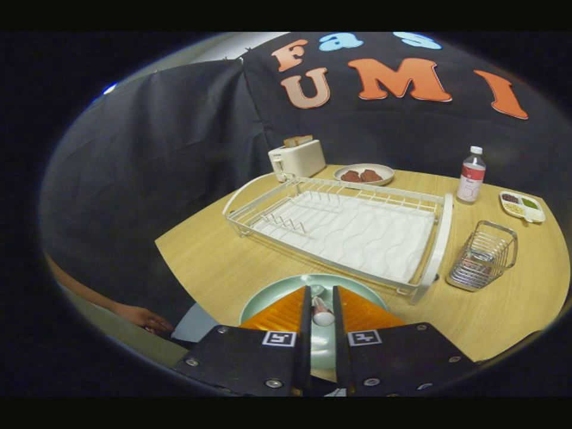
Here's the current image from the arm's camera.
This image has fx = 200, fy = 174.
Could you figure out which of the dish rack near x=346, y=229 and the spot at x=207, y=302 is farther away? dish rack near x=346, y=229
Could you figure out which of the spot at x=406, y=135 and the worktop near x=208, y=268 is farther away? spot at x=406, y=135
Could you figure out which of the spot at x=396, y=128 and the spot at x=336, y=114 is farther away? spot at x=336, y=114
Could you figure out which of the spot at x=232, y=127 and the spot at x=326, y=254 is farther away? spot at x=232, y=127
